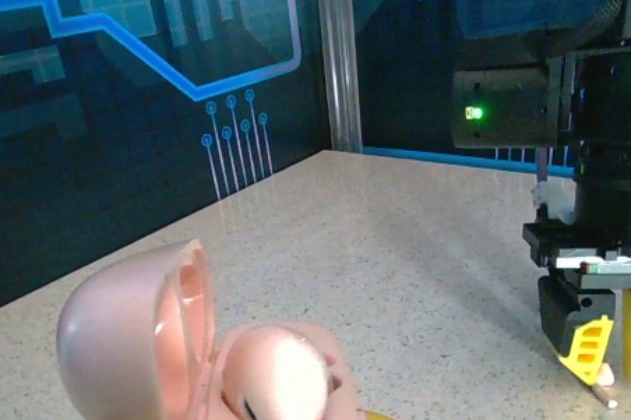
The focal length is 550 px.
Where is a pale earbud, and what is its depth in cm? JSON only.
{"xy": [278, 384], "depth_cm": 5.9}
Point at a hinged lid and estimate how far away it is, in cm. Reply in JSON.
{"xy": [136, 332], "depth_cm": 5.8}
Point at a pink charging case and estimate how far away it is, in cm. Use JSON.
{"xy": [141, 363], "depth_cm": 5.7}
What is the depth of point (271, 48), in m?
0.79
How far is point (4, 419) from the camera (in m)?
0.40
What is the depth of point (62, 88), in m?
0.58
